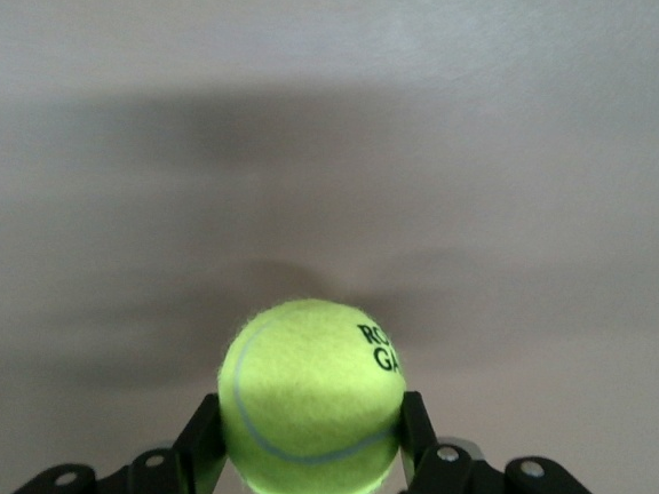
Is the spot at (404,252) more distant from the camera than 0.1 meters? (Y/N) Y
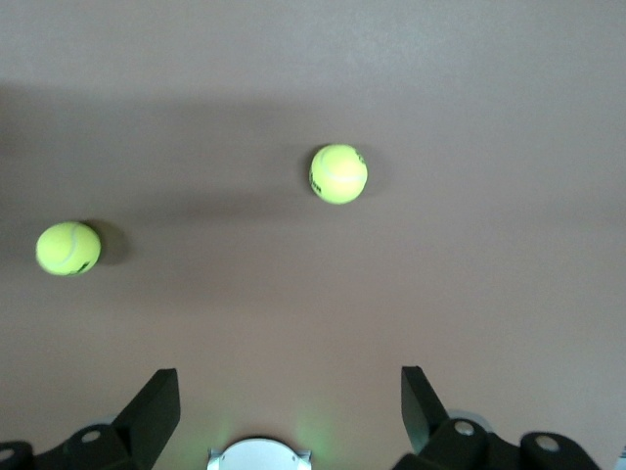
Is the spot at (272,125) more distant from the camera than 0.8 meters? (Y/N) N
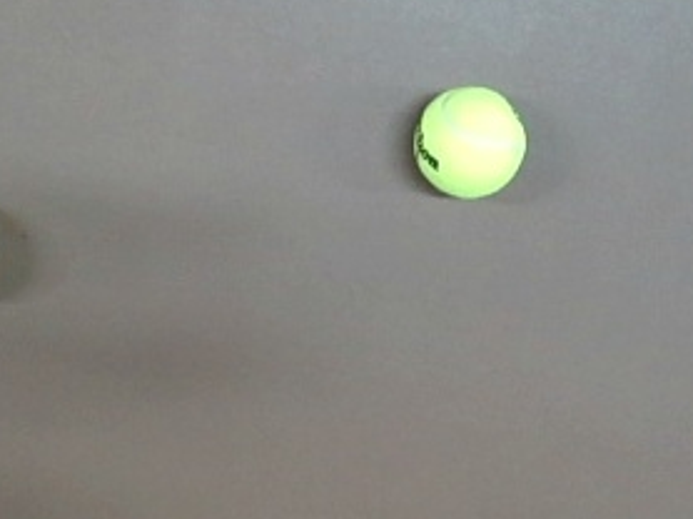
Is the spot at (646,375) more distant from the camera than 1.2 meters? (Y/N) N
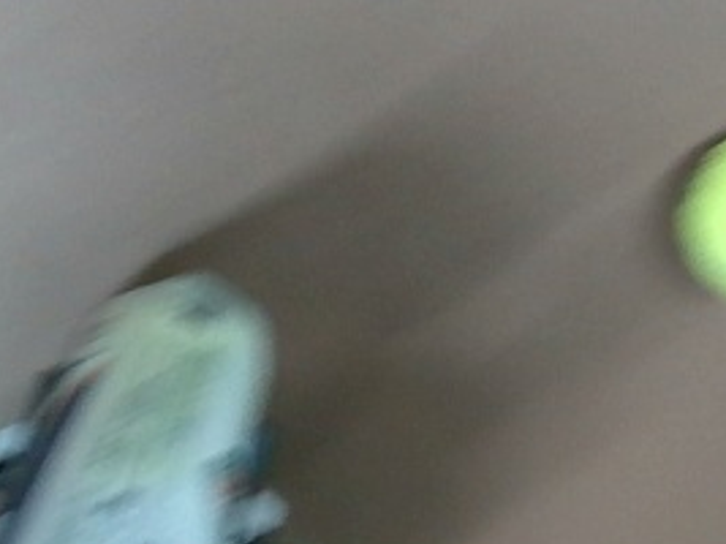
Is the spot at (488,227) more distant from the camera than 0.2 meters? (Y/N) Y
